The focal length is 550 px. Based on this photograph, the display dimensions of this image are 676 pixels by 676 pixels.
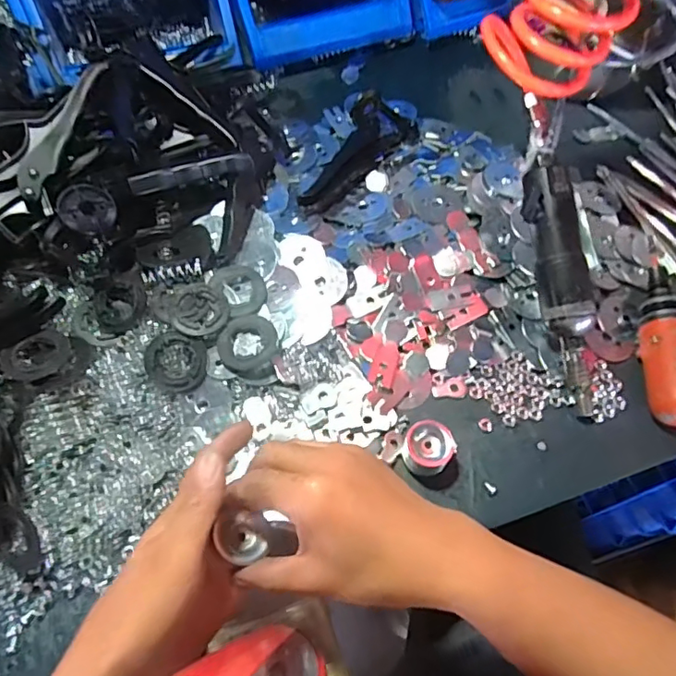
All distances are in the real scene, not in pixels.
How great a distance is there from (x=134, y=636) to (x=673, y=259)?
0.528 m

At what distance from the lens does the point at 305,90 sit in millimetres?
636

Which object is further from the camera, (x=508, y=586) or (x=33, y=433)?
(x=33, y=433)

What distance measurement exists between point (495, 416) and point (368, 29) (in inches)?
18.77

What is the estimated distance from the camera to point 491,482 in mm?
416

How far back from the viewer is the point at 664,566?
71.8 centimetres

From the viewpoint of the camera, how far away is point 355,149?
549 mm

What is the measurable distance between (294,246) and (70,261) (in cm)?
18.9

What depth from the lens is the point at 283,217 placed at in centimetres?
51.3

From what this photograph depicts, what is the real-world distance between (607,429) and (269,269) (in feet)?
1.010

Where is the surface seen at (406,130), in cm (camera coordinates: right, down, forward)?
(7.3, -22.1, 58.3)

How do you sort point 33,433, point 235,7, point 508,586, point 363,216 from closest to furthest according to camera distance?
point 508,586 → point 33,433 → point 363,216 → point 235,7

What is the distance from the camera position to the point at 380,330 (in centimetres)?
46.6

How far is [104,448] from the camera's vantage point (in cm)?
41.3

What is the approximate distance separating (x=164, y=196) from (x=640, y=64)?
1.754ft

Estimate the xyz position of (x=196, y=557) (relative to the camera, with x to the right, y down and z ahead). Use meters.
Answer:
(-0.069, 0.107, 0.266)

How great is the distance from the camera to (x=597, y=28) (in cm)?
37.1

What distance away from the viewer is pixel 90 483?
1.317ft

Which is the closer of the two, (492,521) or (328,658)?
(328,658)

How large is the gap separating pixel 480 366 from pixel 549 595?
0.667 ft

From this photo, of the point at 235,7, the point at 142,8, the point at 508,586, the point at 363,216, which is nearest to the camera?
the point at 508,586

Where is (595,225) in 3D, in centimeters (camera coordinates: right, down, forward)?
(25.3, -11.0, 53.7)

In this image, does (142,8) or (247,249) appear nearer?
(247,249)
